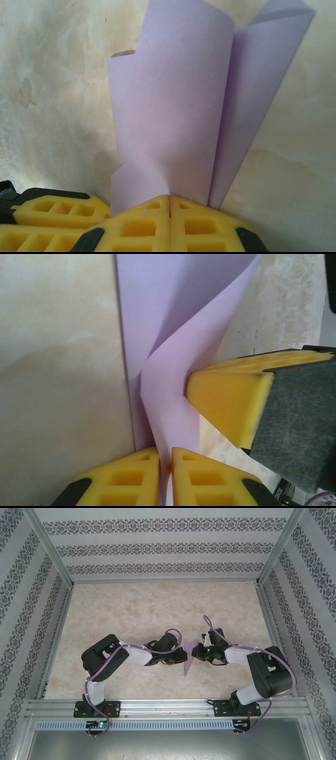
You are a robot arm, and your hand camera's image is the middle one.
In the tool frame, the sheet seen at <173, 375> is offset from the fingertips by 0.4 cm to the right, 3.2 cm up and 2.0 cm forward.
